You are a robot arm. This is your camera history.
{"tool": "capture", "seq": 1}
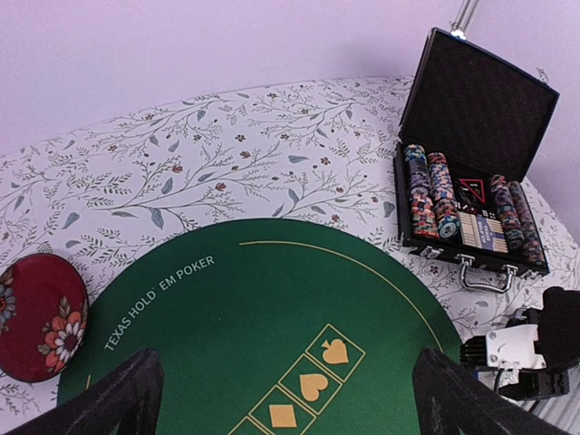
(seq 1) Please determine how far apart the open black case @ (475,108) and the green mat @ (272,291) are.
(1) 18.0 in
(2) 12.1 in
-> 1
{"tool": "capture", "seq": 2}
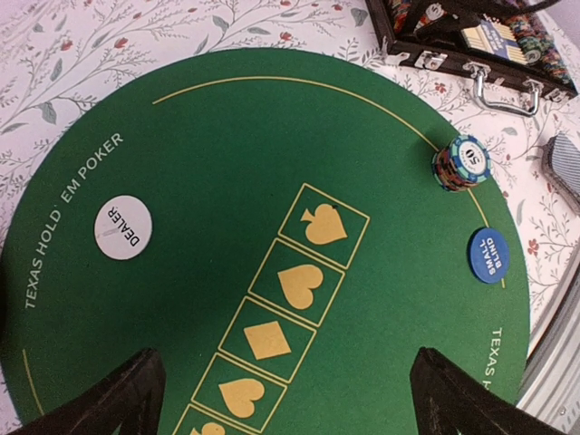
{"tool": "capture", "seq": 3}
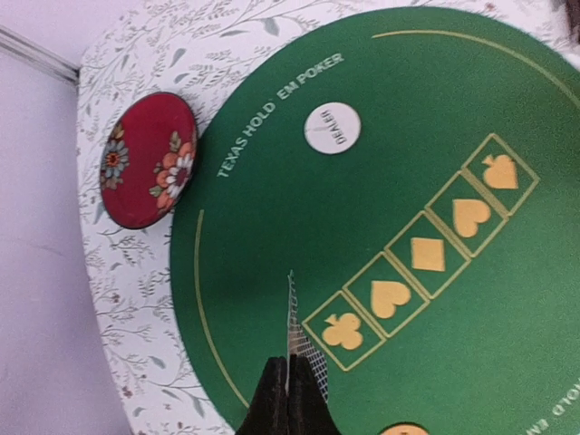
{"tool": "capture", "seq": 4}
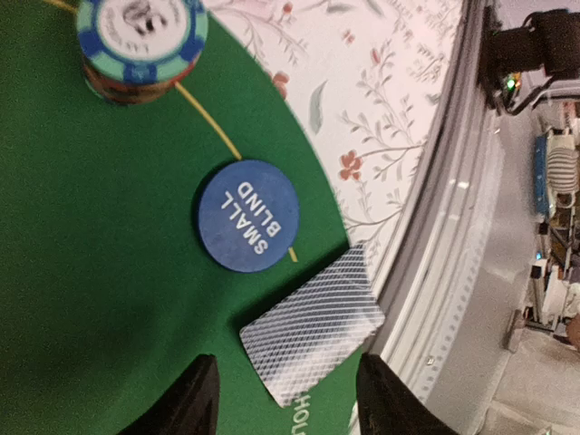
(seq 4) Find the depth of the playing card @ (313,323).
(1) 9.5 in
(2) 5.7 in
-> 2
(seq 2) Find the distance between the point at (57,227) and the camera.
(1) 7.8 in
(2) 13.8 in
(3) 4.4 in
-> 1
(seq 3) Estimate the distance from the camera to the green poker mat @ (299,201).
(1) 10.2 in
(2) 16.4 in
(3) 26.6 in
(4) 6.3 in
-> 1
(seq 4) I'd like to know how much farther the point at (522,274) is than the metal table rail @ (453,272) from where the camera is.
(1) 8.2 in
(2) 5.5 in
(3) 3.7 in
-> 1
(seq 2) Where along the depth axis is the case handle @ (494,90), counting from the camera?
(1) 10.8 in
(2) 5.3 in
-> 1
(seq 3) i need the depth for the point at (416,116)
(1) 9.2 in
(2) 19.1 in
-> 1
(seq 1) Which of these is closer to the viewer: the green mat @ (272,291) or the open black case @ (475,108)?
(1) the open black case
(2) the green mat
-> 2
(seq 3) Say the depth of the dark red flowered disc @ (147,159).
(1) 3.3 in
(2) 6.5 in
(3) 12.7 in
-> 3
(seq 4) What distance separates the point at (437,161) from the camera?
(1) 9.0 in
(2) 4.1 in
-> 1
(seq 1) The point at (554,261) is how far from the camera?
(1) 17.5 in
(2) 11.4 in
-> 1
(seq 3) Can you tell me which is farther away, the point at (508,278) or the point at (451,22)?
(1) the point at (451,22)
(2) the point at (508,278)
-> 1
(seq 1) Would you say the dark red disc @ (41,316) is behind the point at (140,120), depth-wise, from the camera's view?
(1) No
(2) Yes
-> 1
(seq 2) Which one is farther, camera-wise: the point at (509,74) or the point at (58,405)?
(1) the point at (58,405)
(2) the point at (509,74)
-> 2
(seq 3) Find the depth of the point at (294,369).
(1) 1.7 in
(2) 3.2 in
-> 2
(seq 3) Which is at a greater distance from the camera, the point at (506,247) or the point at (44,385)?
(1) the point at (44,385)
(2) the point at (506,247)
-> 1
